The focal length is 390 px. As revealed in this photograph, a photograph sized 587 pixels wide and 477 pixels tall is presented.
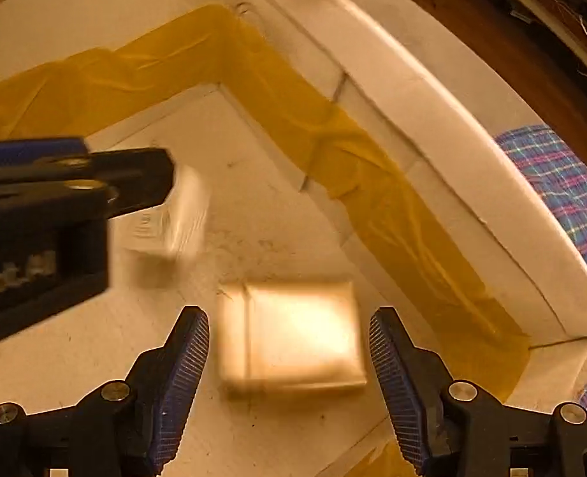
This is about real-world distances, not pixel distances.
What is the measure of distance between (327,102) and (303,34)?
29mm

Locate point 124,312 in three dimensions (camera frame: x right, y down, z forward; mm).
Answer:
(-84, 38, 181)

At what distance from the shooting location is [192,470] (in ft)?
0.53

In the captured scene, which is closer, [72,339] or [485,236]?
[485,236]

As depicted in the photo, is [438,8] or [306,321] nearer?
[306,321]

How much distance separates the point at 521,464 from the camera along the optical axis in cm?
6.4

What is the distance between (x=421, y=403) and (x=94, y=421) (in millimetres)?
67

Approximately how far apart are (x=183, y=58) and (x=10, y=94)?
93 millimetres

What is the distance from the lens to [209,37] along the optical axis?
0.18 metres

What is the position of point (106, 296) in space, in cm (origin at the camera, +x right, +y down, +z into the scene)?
(-9.4, 3.1, 18.2)

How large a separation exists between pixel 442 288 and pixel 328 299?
0.05m

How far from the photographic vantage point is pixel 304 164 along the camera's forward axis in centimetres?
19.4

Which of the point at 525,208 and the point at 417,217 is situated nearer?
the point at 525,208

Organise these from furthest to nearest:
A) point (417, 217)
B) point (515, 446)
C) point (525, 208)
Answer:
point (417, 217), point (525, 208), point (515, 446)

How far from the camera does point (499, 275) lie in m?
0.12

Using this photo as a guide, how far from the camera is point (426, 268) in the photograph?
0.16 meters

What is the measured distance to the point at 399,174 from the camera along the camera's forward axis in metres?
0.14

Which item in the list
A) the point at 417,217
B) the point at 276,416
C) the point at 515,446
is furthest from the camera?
the point at 276,416

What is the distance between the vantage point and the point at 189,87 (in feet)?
0.69

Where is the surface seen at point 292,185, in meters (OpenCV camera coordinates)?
(0.000, -0.029, 0.217)

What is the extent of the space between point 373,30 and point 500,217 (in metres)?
0.07

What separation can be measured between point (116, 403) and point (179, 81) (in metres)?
0.18

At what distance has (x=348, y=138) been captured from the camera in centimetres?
15.3
